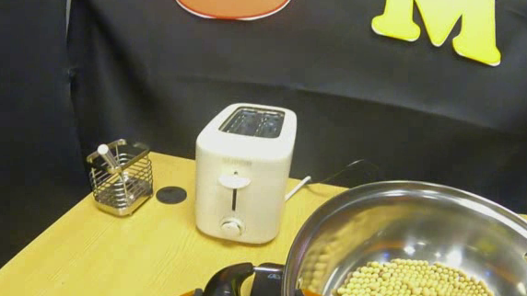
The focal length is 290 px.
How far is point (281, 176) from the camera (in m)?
0.364
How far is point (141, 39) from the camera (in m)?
0.585
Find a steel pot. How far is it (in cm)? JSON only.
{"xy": [454, 227], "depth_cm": 24.2}
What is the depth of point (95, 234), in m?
0.364
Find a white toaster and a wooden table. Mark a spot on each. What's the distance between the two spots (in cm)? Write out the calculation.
White toaster: at (244, 172), depth: about 35.3 cm
Wooden table: at (68, 284), depth: about 27.3 cm
Difference in the image plane: about 25.9 cm
Depth difference = 35.3 - 27.3 = 8.0 cm
Straight-line distance = sqrt(difference in the image plane^2 + depth difference^2) = sqrt(25.9^2 + 8.0^2) = 27.1 cm
